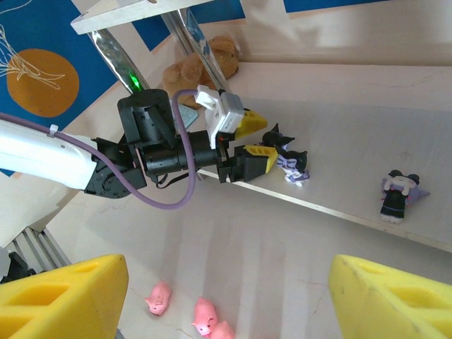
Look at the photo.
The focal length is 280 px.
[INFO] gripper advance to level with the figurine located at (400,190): 192 mm.
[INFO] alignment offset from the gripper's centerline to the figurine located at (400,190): Right 190 mm, down 84 mm.
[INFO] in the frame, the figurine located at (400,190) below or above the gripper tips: Above.
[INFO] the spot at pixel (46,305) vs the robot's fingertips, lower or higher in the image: Lower.
